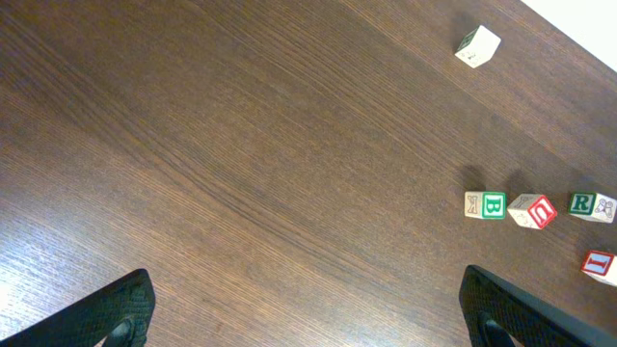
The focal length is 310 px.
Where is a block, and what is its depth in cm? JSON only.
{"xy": [478, 46], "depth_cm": 35.6}
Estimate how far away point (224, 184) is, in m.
0.337
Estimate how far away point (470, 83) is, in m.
0.385
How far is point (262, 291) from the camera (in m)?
0.339
